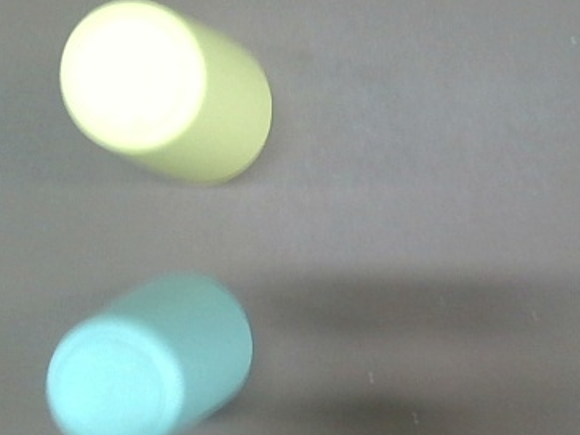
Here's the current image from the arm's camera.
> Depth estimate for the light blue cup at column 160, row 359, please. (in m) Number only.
0.240
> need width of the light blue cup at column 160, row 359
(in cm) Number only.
6.0
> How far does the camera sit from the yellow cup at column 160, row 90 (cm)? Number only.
23.1
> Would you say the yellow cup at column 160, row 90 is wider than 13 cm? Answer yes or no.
No
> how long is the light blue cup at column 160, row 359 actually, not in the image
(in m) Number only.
0.102
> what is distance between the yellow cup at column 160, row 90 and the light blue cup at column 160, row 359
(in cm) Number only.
10.3
